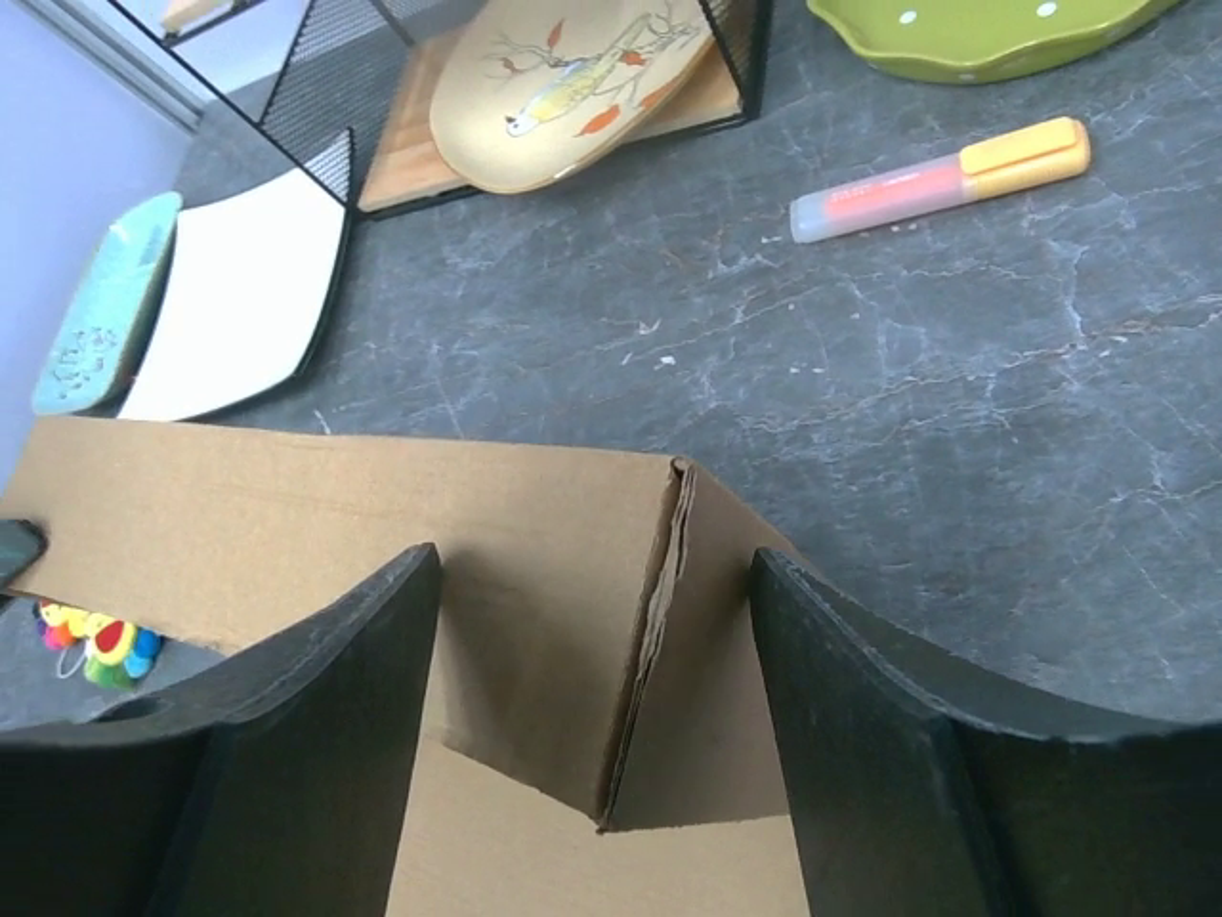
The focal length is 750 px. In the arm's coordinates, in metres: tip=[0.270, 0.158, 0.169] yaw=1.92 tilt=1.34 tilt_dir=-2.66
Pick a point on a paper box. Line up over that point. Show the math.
Paper box: at (596, 669)
Spot straight below the gripper: (597, 564)
Gap right in the image ≈ 0.007 m
Gap up in the image ≈ -0.024 m
Image right, in the arm's axes = (cos(yaw), sin(yaw)) = (cos(1.92), sin(1.92)) = (-0.342, 0.940)
Image up, in the arm's axes = (-sin(yaw), cos(yaw)) = (-0.940, -0.342)
Move = gap right * image right + gap up * image up = 0.007 * (-0.342, 0.940) + (-0.024) * (-0.940, -0.342) = (0.020, 0.015) m
New position = tip + move = (0.270, 0.158) + (0.020, 0.015) = (0.290, 0.173) m
Distance to move = sqrt(0.020^2 + 0.015^2) = 0.025 m
Lined up already (within 0.02 m)? 0.025 >= 0.02, so no
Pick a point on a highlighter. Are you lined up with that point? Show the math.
Highlighter: at (1051, 151)
Spot straight below the gripper: (597, 564)
Gap right in the image ≈ 0.122 m
Gap up in the image ≈ 0.186 m
Image right, in the arm's axes = (cos(yaw), sin(yaw)) = (cos(1.92), sin(1.92)) = (-0.342, 0.940)
Image up, in the arm's axes = (-sin(yaw), cos(yaw)) = (-0.940, -0.342)
Move = gap right * image right + gap up * image up = 0.122 * (-0.342, 0.940) + 0.186 * (-0.940, -0.342) = (-0.217, 0.051) m
New position = tip + move = (0.270, 0.158) + (-0.217, 0.051) = (0.053, 0.209) m
Distance to move = sqrt((-0.217)^2 + 0.051^2) = 0.223 m
Lined up (within 0.02 m)? 0.223 >= 0.02, so no
